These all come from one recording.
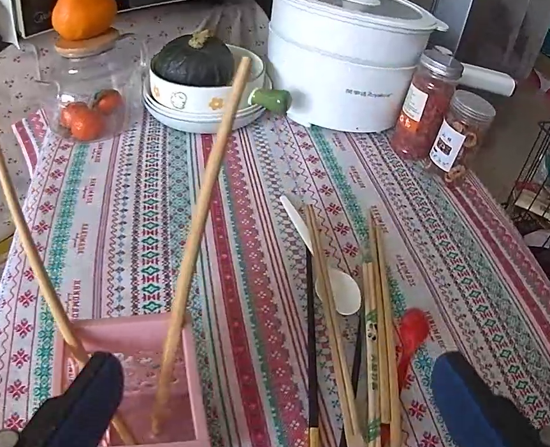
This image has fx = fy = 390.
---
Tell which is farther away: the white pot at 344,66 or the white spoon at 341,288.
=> the white pot
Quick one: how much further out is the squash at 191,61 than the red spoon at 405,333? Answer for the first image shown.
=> 4.6 inches
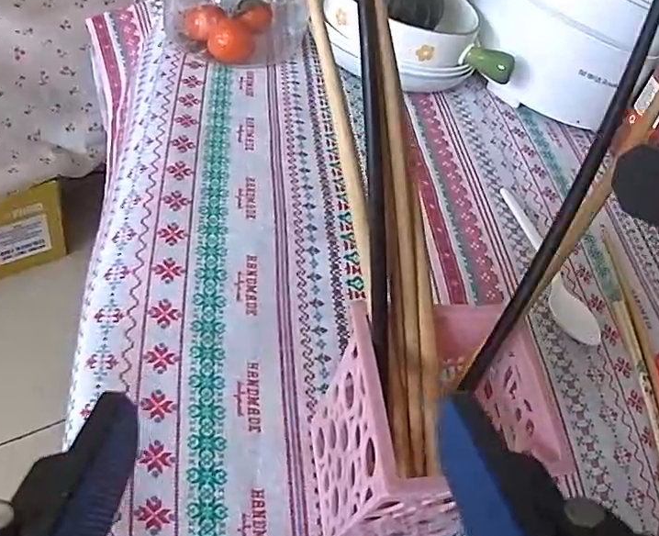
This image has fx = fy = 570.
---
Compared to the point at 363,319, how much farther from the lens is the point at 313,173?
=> 7.6 inches
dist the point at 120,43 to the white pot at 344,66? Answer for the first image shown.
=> 11.0 inches
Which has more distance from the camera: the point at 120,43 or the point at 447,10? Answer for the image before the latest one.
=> the point at 447,10
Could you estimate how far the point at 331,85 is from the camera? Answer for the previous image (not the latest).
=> 18.3 inches
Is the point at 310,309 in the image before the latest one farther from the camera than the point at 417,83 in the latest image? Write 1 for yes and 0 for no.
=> 0
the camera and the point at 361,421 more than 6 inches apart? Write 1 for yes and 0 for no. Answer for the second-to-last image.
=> 1
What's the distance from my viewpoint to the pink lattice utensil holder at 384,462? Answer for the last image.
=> 6.7 inches
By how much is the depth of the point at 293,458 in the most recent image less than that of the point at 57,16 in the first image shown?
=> 3.7 inches
